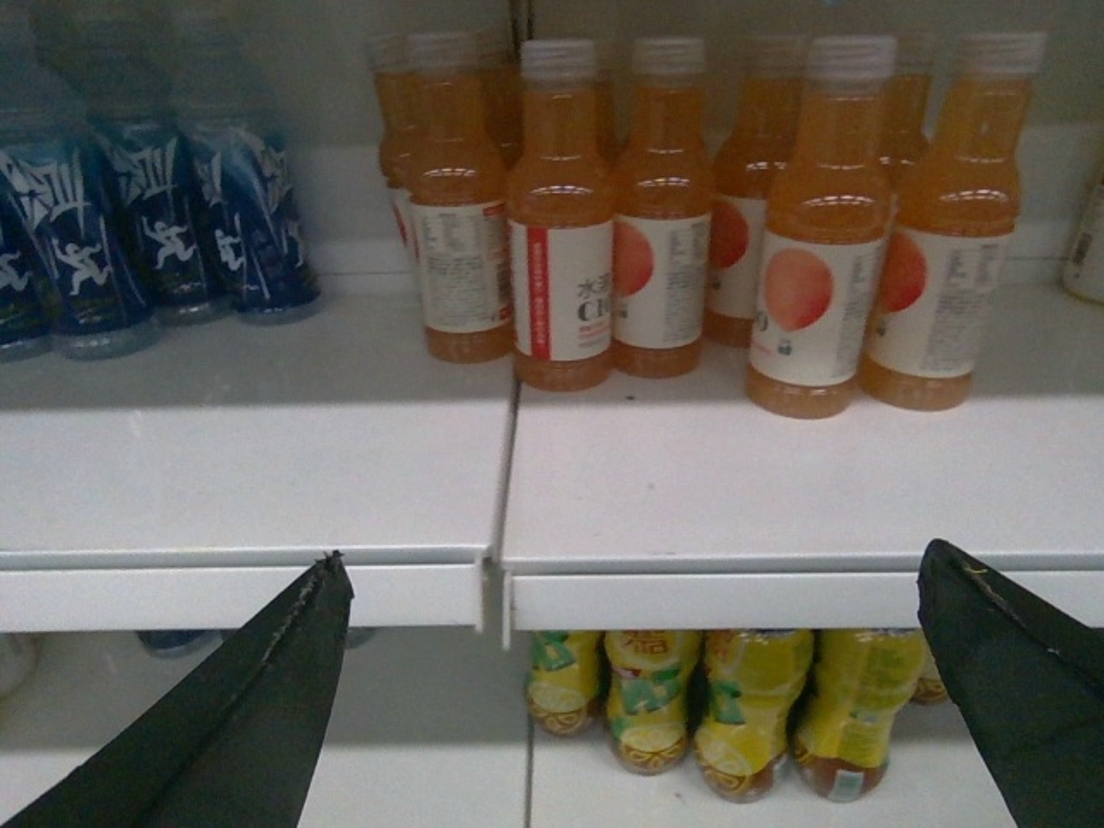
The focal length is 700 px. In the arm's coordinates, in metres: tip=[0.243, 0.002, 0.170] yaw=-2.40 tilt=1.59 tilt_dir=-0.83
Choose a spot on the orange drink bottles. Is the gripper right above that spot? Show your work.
Orange drink bottles: at (561, 242)
Where the gripper would land: below the image
Gap right in the image ≈ -0.012 m
Gap up in the image ≈ 0.313 m
Image right, in the arm's axes = (cos(yaw), sin(yaw)) = (cos(-2.40), sin(-2.40)) = (-0.737, -0.675)
Image up, in the arm's axes = (-sin(yaw), cos(yaw)) = (0.675, -0.737)
Move = gap right × image right + gap up × image up = -0.012 × (-0.737, -0.675) + 0.313 × (0.675, -0.737) = (0.220, -0.223) m
Target = tip + move = (0.243, 0.002) + (0.220, -0.223) = (0.463, -0.221) m
Distance to move = √(0.220² + (-0.223)²) = 0.313 m
Lined up (within 0.02 m)? 0.313 ≥ 0.02, so no
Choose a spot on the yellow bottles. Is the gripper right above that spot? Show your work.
Yellow bottles: at (742, 708)
Where the gripper would land: below the image
Gap right in the image ≈ 0.099 m
Gap up in the image ≈ 0.227 m
Image right, in the arm's axes = (cos(yaw), sin(yaw)) = (cos(-2.40), sin(-2.40)) = (-0.737, -0.675)
Image up, in the arm's axes = (-sin(yaw), cos(yaw)) = (0.675, -0.737)
Move = gap right × image right + gap up × image up = 0.099 × (-0.737, -0.675) + 0.227 × (0.675, -0.737) = (0.080, -0.234) m
Target = tip + move = (0.243, 0.002) + (0.080, -0.234) = (0.323, -0.232) m
Distance to move = √(0.080² + (-0.234)²) = 0.247 m
Lined up (within 0.02 m)? 0.247 ≥ 0.02, so no
